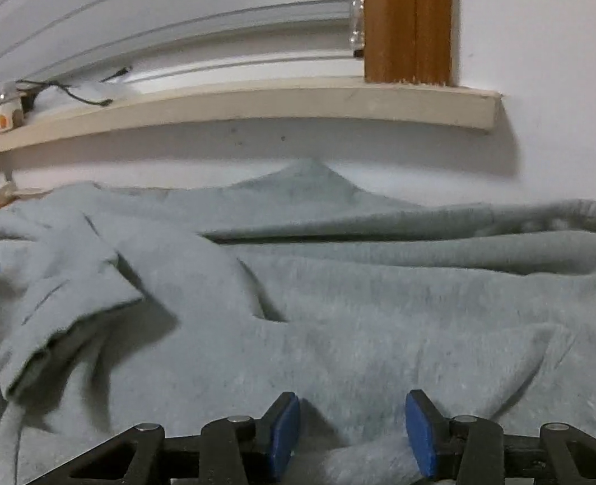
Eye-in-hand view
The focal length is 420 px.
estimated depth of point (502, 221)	27 centimeters
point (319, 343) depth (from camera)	17 centimeters
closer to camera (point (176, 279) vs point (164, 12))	Point (176, 279)
